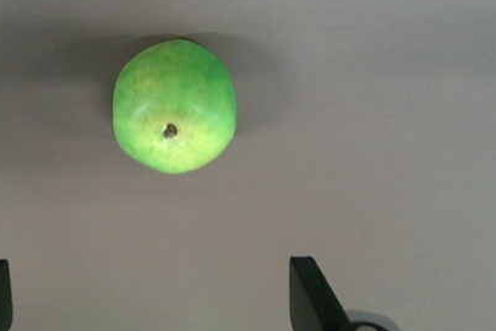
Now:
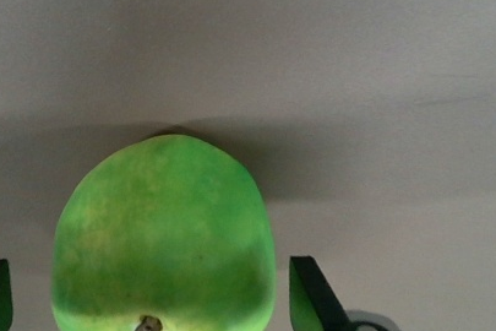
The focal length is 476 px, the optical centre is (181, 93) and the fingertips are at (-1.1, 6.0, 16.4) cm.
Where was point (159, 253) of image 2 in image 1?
[180, 88]
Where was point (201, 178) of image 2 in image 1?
[199, 59]
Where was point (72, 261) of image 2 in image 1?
[131, 95]
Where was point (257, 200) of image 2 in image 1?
[228, 77]
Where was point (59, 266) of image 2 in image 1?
[122, 100]
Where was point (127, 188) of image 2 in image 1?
[160, 60]
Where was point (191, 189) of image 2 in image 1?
[194, 62]
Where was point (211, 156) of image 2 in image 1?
[203, 50]
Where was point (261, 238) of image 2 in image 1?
[230, 91]
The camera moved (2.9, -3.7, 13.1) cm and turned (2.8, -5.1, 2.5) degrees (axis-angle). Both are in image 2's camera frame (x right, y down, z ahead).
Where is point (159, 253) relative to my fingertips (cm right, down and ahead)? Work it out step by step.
Match in image 1: (180, 88)
Lens distortion: small
With the camera's turn undone = (180, 88) rotated by (-2.8, 5.1, -2.5) degrees = (223, 110)
Parallax in y = 110 - 253 = -143 px
Pixels from centre = 110 - 93 = 17 px
Depth = (focal length × move down - pixels from centre × move ahead) / parallax = (476 × (-3.7) - 17 × 13.1) / (-143) = (-1761.2 - 222.7) / (-143) = -1983.9 / (-143) = 13.9 cm
Right of the camera = (x - centre x) × depth / focal length = (159 - 181) × 13.9 / 476 = -0.6 cm
Down from the camera = (y - centre y) × depth / focal length = (253 - 93) × 13.9 / 476 = 4.7 cm
From the fingertips = (right, down, depth) - fingertips = (-0.6, 4.7, 13.9) - (-1.1, 6.0, 16.4) = (0.5, -1.3, -2.5) cm
Between the fingers? maybe
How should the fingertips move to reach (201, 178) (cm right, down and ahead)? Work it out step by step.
Match in image 1: (199, 59)
Lens distortion: small
With the camera's turn undone = (199, 59) rotated by (-2.8, 5.1, -2.5) degrees = (241, 80)
Parallax in y = 80 - 178 = -98 px
Pixels from centre = 80 - 93 = -13 px
Depth = (focal length × move down - pixels from centre × move ahead) / parallax = (476 × (-3.7) - (-13) × 13.1) / (-98) = (-1761.2 - (-170.3)) / (-98) = -1590.9 / (-98) = 16.2 cm
Right of the camera = (x - centre x) × depth / focal length = (201 - 181) × 16.2 / 476 = 0.7 cm
Down from the camera = (y - centre y) × depth / focal length = (178 - 93) × 16.2 / 476 = 2.9 cm
From the fingertips = (right, down, depth) - fingertips = (0.7, 2.9, 16.2) - (-1.1, 6.0, 16.4) = (1.8, -3.1, -0.2) cm
Between the fingers? no
